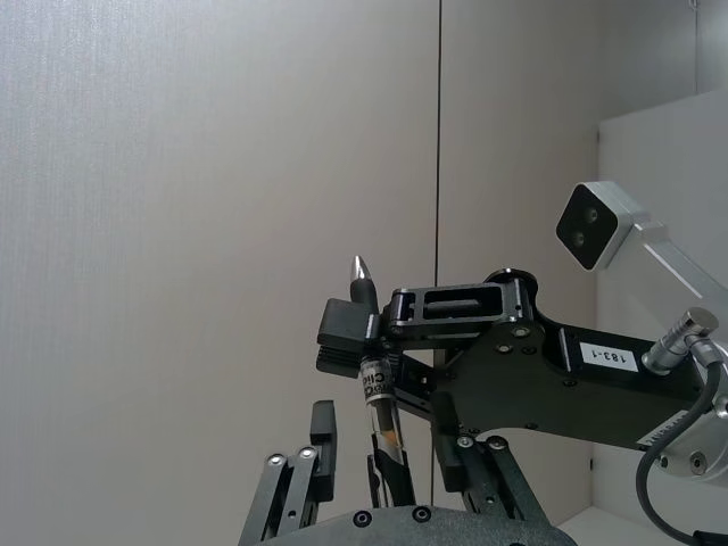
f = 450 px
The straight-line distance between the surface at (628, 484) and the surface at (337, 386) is 24 in.
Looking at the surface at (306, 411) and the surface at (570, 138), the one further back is the surface at (570, 138).
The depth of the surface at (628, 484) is 29 in.
